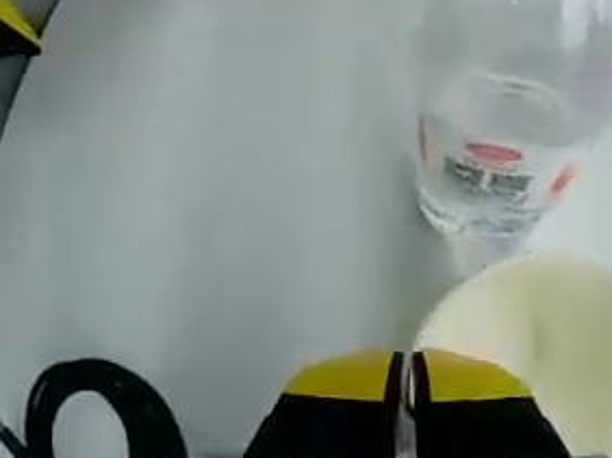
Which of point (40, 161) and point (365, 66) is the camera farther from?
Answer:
point (40, 161)
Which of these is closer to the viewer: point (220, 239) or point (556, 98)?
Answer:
point (556, 98)
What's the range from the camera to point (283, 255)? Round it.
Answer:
about 9 inches
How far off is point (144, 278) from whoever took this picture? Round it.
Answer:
about 9 inches
